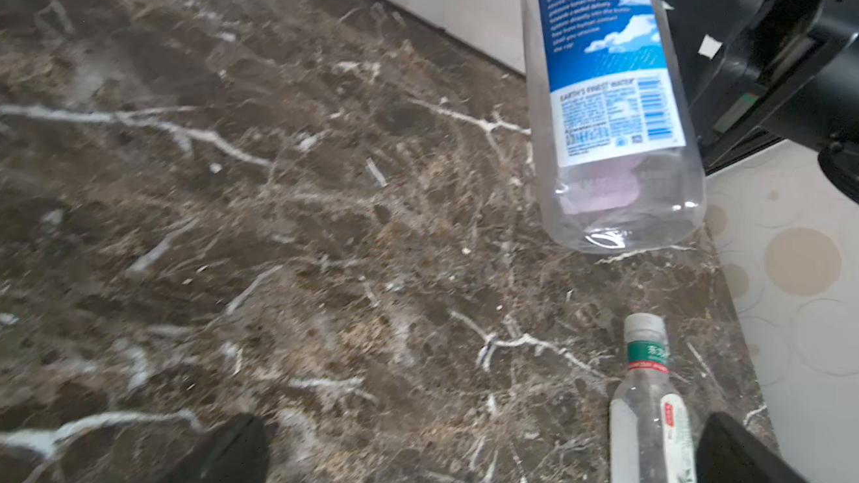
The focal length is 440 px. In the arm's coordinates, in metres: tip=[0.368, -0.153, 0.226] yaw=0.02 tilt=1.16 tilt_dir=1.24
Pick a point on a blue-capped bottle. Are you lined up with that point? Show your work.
Blue-capped bottle: at (616, 156)
Where the gripper would land if it went straight down: (227, 476)
Offset right in the image: about 0.042 m
Offset up in the image: about 0.079 m
Image right, in the arm's axes = (cos(yaw), sin(yaw)) = (cos(0.02), sin(0.02)) = (1.000, 0.020)
Image up, in the arm's axes = (-sin(yaw), cos(yaw)) = (-0.020, 1.000)
Move = offset right * image right + offset up * image up = 0.042 * (1.000, 0.020) + 0.079 * (-0.020, 1.000) = (0.040, 0.080) m
New position = tip + move = (0.368, -0.153) + (0.040, 0.080) = (0.408, -0.073) m
Length of the move = sqrt(0.040^2 + 0.080^2) = 0.089 m
Lined up (within 0.02 m)? 0.089 >= 0.02, so no
